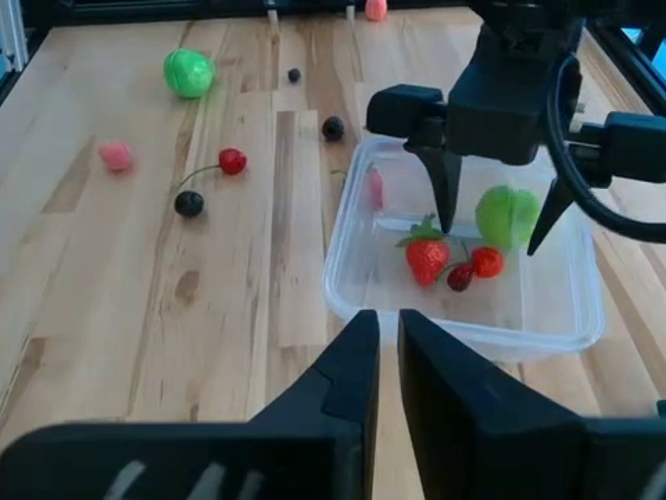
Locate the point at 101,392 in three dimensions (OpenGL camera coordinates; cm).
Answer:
(-15.6, -9.6, -30.8)

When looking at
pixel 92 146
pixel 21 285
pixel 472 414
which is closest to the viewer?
pixel 472 414

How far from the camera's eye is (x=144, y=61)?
0.553 metres

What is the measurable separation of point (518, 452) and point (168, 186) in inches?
16.56

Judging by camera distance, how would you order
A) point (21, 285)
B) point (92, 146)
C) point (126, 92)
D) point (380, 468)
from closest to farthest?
point (380, 468) < point (21, 285) < point (92, 146) < point (126, 92)

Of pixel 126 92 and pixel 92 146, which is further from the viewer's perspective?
pixel 126 92

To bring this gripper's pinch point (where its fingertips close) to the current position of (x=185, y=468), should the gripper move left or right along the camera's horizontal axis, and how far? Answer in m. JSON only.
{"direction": "left", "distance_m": 0.026}

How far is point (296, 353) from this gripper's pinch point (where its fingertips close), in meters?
0.220

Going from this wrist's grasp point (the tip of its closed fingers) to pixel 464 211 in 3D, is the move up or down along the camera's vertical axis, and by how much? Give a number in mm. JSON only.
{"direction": "up", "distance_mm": 51}

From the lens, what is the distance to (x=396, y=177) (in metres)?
0.363

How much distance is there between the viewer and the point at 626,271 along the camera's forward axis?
1.134 feet

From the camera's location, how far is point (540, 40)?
0.232 metres

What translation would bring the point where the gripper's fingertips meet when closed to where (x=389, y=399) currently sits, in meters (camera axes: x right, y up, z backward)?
(0.023, -0.079, -0.188)

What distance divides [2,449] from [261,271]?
20.0cm

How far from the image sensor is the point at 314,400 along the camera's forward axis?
64 mm

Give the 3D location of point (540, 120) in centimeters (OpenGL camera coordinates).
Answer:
(10.0, 6.3, -21.5)

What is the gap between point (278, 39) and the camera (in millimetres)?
573

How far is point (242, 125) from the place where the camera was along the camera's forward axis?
0.471m

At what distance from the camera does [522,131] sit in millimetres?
215

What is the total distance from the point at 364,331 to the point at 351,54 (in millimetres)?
518

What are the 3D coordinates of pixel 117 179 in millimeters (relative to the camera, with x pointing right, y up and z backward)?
(-202, 66, -431)

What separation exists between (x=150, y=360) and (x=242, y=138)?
23.8 centimetres

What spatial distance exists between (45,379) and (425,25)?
56.3 centimetres

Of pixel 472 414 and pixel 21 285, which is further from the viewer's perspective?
pixel 21 285

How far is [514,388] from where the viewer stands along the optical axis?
68 mm

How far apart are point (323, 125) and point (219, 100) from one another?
132mm
